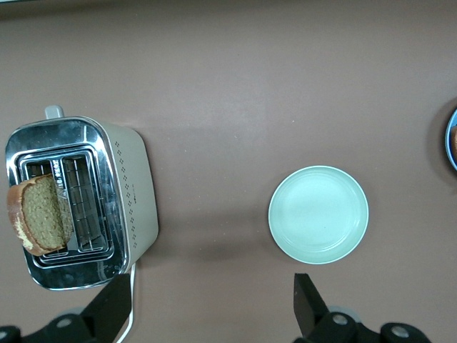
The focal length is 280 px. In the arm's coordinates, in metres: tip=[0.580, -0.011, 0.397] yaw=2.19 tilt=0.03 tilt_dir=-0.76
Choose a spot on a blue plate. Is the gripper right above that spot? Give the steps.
Blue plate: at (318, 212)
Spot straight below the gripper: (231, 186)
Gap right in the picture ≈ 0.174 m
Gap up in the picture ≈ -0.057 m
Picture right, in the arm's axes = (cos(yaw), sin(yaw)) = (cos(2.19), sin(2.19)) = (-0.580, 0.814)
Picture up, in the arm's axes = (-sin(yaw), cos(yaw)) = (-0.814, -0.580)
Move = gap right × picture right + gap up × picture up = 0.174 × (-0.580, 0.814) + (-0.057) × (-0.814, -0.580) = (-0.055, 0.175) m
New position = tip + move = (0.580, -0.011) + (-0.055, 0.175) = (0.525, 0.164) m
Distance to move = √((-0.055)² + 0.175²) = 0.183 m
Lined up (within 0.02 m)? 0.183 ≥ 0.02, so no
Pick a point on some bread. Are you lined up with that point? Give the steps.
Bread: at (33, 210)
Spot straight below the gripper: (231, 186)
Gap right in the picture ≈ -0.254 m
Gap up in the picture ≈ 0.003 m
Picture right, in the arm's axes = (cos(yaw), sin(yaw)) = (cos(2.19), sin(2.19)) = (-0.580, 0.814)
Picture up, in the arm's axes = (-sin(yaw), cos(yaw)) = (-0.814, -0.580)
Move = gap right × picture right + gap up × picture up = -0.254 × (-0.580, 0.814) + 0.003 × (-0.814, -0.580) = (0.145, -0.208) m
New position = tip + move = (0.580, -0.011) + (0.145, -0.208) = (0.725, -0.219) m
Distance to move = √(0.145² + (-0.208)²) = 0.254 m
Lined up (within 0.02 m)? 0.254 ≥ 0.02, so no
